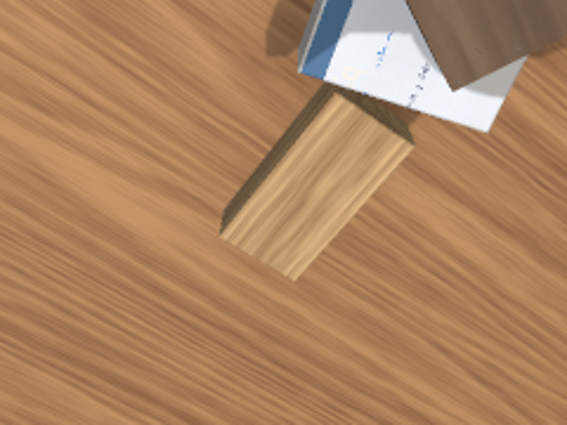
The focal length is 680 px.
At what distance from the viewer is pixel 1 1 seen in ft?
0.67

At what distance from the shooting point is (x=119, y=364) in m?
0.28

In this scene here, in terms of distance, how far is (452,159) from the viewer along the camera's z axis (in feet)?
0.76

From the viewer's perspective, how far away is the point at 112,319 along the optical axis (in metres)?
0.27

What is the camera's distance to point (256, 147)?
23.0 cm

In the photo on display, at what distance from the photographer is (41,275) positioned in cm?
26.0

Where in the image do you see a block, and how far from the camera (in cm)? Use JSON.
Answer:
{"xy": [315, 178], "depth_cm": 21.5}

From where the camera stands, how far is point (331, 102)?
0.660ft
